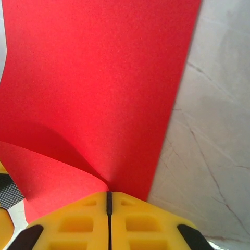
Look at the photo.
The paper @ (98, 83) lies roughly 53 mm from the fingertips.
